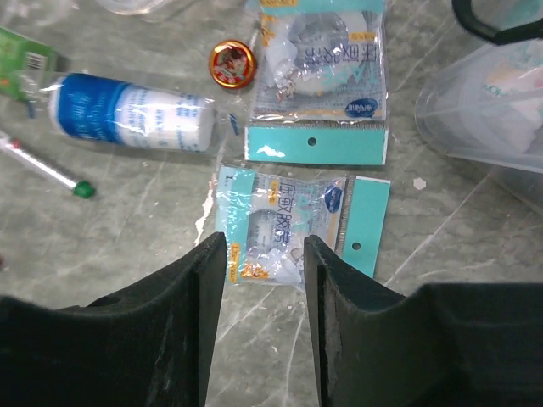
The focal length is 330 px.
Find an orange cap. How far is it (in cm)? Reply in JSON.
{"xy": [232, 63], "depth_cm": 18.3}
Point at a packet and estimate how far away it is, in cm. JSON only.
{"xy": [266, 212], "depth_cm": 19.4}
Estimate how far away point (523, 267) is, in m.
0.198
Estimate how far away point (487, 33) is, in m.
0.107
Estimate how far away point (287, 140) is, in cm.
18.9
